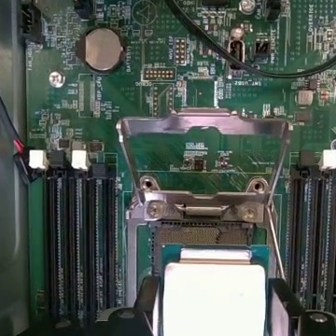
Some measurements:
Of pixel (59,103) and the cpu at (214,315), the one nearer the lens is the cpu at (214,315).
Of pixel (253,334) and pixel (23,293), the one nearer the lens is pixel (253,334).
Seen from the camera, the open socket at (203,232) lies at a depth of 18.3 centimetres.
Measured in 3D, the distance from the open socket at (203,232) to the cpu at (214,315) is 5.3 centimetres.
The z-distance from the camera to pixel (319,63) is 18.1 centimetres.
